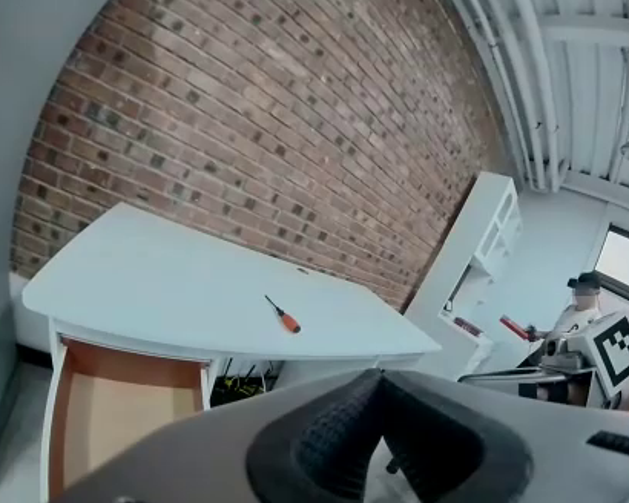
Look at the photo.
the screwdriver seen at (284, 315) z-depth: 556 mm.
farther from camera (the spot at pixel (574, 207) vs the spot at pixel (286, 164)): The spot at pixel (574, 207).
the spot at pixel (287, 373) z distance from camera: 1143 mm.
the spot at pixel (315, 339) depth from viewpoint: 544 mm.
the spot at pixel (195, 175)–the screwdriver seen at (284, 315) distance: 602 mm.
